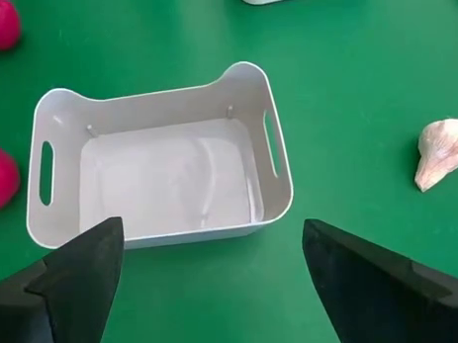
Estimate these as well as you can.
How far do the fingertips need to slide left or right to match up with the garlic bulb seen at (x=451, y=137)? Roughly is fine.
0.22 m to the right

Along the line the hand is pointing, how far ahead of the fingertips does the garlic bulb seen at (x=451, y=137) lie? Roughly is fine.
0.17 m

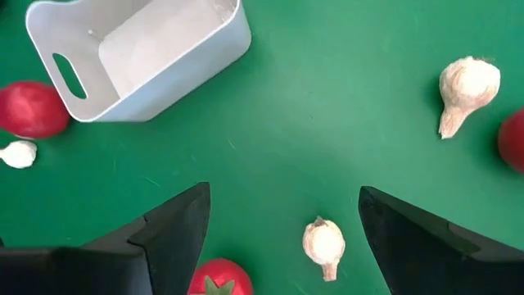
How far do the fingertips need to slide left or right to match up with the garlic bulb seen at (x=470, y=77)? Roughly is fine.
0.16 m to the right

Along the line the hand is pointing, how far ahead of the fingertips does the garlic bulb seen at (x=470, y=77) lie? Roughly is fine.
0.13 m

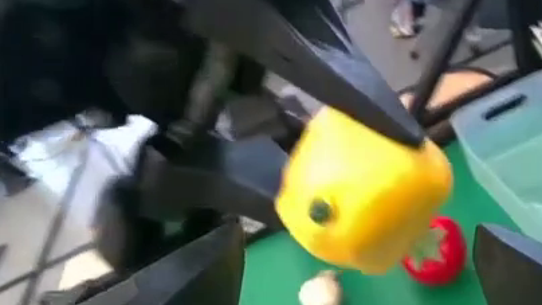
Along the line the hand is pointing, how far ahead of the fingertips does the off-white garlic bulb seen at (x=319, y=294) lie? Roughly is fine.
0.27 m

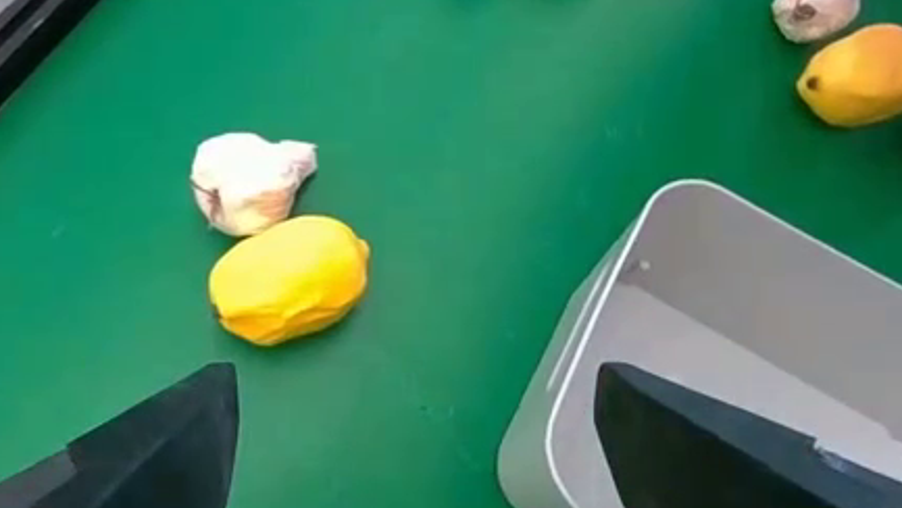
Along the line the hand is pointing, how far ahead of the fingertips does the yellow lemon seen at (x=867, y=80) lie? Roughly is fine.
0.27 m

